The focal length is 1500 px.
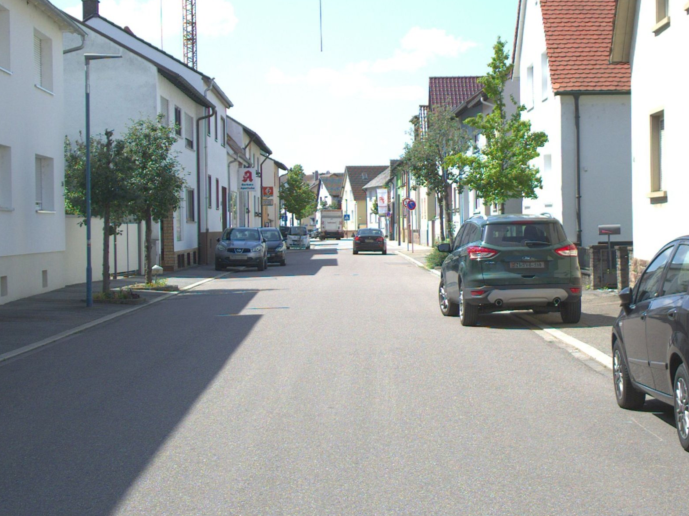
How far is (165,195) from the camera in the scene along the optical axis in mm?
37710

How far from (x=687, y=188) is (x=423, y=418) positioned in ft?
44.1

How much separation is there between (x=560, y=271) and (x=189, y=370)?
7.85 metres

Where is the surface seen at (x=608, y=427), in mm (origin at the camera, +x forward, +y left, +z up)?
(11760, -2061, -1314)

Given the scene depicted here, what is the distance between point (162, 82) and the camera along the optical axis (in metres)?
48.1

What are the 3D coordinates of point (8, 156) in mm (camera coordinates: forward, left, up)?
(28942, 6478, 1949)

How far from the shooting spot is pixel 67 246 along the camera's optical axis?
116 ft

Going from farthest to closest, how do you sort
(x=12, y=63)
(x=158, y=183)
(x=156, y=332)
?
1. (x=158, y=183)
2. (x=12, y=63)
3. (x=156, y=332)

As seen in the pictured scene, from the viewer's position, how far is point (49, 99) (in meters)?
33.2

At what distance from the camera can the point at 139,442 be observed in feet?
35.2

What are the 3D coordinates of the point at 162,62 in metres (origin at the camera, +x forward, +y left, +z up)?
(48.12, 5.84, 6.22)

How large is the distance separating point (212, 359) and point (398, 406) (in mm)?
5051

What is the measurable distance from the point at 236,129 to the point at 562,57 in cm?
3565

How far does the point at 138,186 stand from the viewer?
31.5m

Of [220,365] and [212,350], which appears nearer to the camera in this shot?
[220,365]

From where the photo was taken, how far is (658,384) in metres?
13.4

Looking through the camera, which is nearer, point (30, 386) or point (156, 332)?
point (30, 386)

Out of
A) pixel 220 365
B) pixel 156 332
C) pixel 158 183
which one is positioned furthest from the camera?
pixel 158 183

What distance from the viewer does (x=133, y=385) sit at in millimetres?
14992

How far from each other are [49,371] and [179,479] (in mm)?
7782

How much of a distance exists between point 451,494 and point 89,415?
4589mm

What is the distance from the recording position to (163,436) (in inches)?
439

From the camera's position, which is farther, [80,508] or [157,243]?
[157,243]
